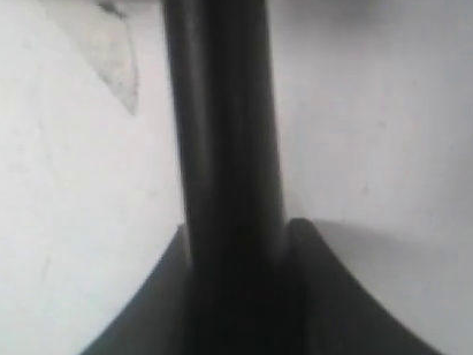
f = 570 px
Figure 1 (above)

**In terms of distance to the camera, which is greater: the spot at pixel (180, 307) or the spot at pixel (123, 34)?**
The spot at pixel (123, 34).

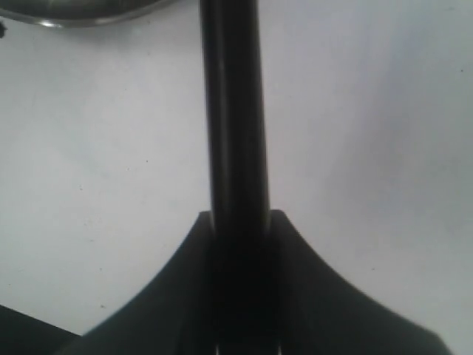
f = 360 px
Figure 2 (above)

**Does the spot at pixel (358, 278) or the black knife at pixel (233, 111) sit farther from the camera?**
The spot at pixel (358, 278), I'd say.

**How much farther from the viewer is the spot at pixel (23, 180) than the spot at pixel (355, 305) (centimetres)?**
Just about 19.3 cm.

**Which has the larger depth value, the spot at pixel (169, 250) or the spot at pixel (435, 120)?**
The spot at pixel (169, 250), by depth.

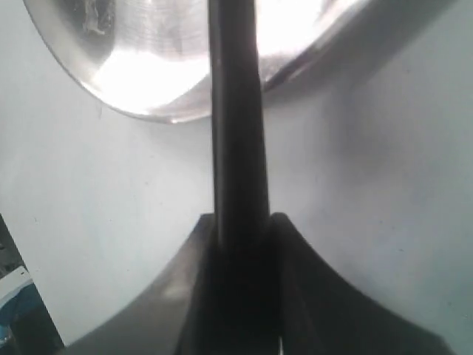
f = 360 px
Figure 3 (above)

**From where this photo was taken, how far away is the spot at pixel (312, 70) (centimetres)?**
I'd say 13.2 cm.

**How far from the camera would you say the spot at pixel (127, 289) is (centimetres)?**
Depth: 23.3 cm.

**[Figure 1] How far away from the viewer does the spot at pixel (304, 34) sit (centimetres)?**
11.9 cm, roughly.

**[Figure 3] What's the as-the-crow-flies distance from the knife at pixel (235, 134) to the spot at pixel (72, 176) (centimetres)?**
It's about 20.0 cm.

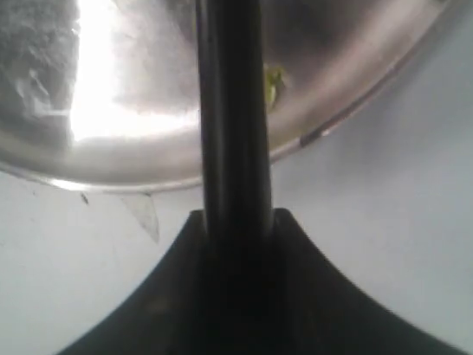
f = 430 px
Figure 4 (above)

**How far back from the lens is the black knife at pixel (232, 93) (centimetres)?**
About 9.4 cm.

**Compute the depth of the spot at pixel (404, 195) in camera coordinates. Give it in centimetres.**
That's 16.7 cm.

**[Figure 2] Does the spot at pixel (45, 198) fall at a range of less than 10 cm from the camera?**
no

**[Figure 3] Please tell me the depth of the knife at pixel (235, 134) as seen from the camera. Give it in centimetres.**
10.3 cm, roughly.

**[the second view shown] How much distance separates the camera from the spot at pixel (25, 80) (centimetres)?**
Depth: 24.0 cm.

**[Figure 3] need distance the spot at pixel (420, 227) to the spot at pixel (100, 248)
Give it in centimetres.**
Close to 20.7 cm.

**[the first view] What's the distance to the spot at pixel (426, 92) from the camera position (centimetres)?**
Somewhere near 12.0 cm.

